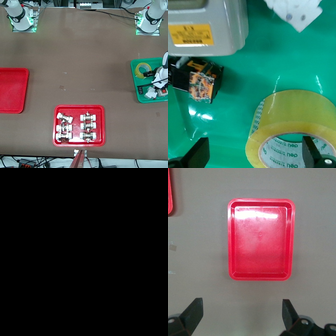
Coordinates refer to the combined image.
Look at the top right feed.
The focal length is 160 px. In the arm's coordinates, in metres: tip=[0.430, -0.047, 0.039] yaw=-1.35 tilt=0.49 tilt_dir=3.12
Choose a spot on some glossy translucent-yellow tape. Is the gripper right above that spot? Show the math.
Glossy translucent-yellow tape: at (297, 137)
Spot straight below the gripper: (256, 139)
Error right in the image ≈ 0.049 m
Error up in the image ≈ -0.046 m
Image right, in the arm's axes = (cos(yaw), sin(yaw)) = (cos(-1.35), sin(-1.35)) = (0.219, -0.976)
Image up, in the arm's axes = (-sin(yaw), cos(yaw)) = (0.976, 0.219)
Move = error right * image right + error up * image up = 0.049 * (0.219, -0.976) + (-0.046) * (0.976, 0.219) = (-0.034, -0.058) m
Goal = tip + move = (0.430, -0.047) + (-0.034, -0.058) = (0.396, -0.105) m
Distance to move = sqrt((-0.034)^2 + (-0.058)^2) = 0.067 m
Lined up (within 0.02 m)? 0.067 >= 0.02, so no
